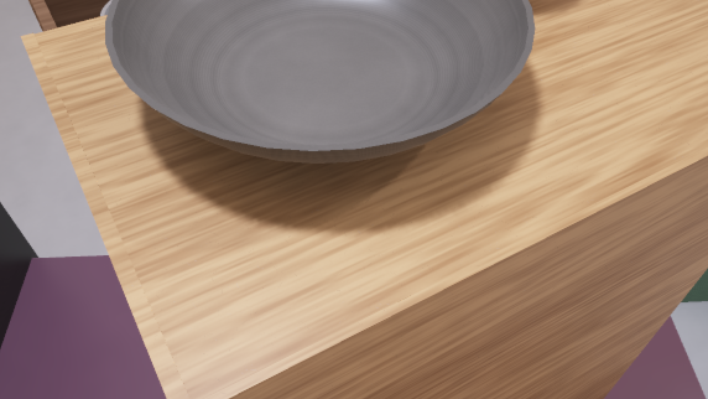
Checking: how far is the spot at <24, 20> from my camera right now? Round it.
Answer: The spot at <24, 20> sits about 246cm away.
From the camera, how far is the bowl near <319, 39>? Round it.
Answer: The camera is 33cm from the bowl near <319, 39>.
What's the z-distance of the spot at <237, 359> from the camera? Round it.
Answer: About 21cm.
What's the range from the camera to the spot at <645, 208>? Round it.
Answer: 28cm, roughly.
Judging from the image, how far is the bowl near <319, 39> from the spot at <337, 20>? Round it.
Answer: They're about 2cm apart.
Along the viewing direction, how far away is the spot at <88, 340>? Round it.
Answer: 72cm, roughly.
Does the camera see the spot at <209, 397> at a greater distance than the spot at <6, 353>?
Answer: No.
quick q: the spot at <337, 20> under 43cm from the cam?
Answer: Yes.
